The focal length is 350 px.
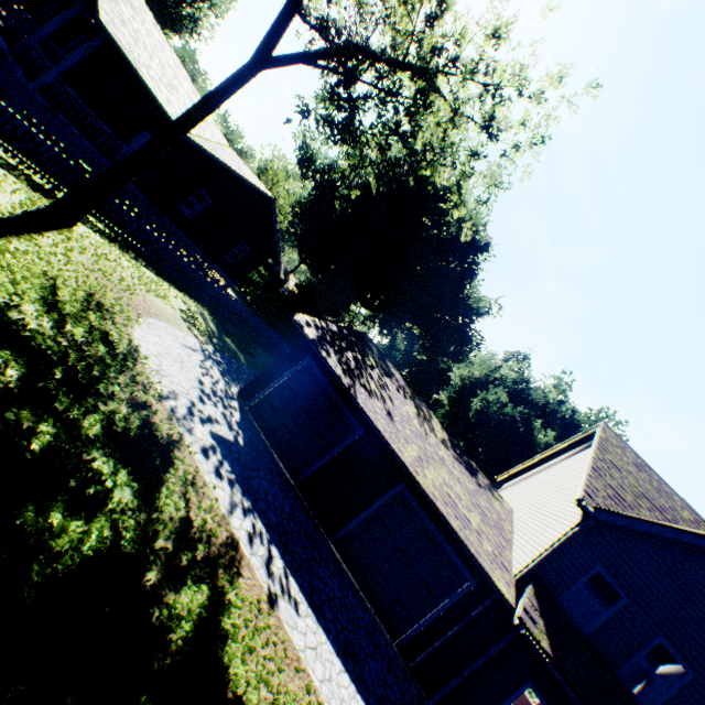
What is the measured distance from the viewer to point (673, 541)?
32.4ft

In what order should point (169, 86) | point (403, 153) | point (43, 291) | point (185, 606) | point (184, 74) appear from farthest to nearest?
1. point (403, 153)
2. point (184, 74)
3. point (169, 86)
4. point (43, 291)
5. point (185, 606)

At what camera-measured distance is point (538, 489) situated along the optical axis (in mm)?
15297

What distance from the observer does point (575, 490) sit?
40.8ft

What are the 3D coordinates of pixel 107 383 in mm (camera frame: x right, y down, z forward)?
(-4702, 602, 6762)

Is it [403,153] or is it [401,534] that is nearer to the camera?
[401,534]

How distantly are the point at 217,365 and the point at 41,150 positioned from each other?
802cm

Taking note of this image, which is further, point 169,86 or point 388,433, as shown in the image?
point 169,86

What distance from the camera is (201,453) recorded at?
26.6ft

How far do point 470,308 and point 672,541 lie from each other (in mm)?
34615

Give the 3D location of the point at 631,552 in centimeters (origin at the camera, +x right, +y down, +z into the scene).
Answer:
(790, 565, 997)

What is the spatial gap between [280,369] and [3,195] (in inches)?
337

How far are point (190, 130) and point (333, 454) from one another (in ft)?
36.0

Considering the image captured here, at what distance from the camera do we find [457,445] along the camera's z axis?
16.0 meters

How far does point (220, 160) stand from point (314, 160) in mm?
21200

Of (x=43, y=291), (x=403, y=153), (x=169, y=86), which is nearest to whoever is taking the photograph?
(x=43, y=291)

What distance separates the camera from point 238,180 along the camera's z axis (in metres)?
20.1

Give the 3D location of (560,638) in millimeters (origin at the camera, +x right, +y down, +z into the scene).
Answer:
(5394, 7425, 9156)

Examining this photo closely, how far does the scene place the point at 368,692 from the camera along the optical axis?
294 inches

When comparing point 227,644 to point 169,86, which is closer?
point 227,644

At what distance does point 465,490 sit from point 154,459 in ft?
33.3

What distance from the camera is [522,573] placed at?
33.3ft

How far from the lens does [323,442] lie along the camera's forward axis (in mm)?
12305
